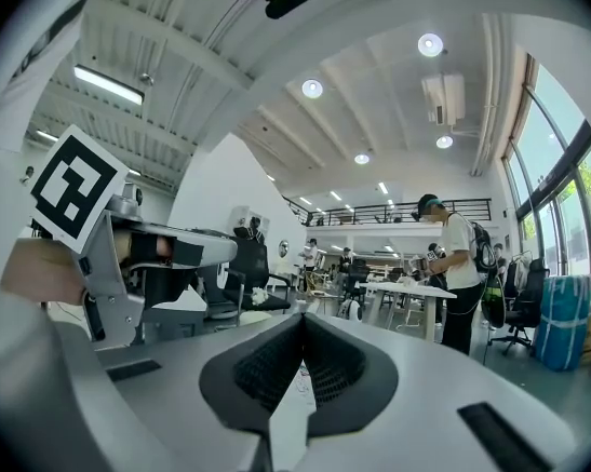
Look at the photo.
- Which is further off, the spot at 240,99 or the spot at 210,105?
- the spot at 210,105
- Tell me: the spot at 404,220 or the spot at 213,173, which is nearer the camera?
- the spot at 213,173
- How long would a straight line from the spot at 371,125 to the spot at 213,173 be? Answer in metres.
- 4.87 m
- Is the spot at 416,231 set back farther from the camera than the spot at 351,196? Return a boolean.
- false
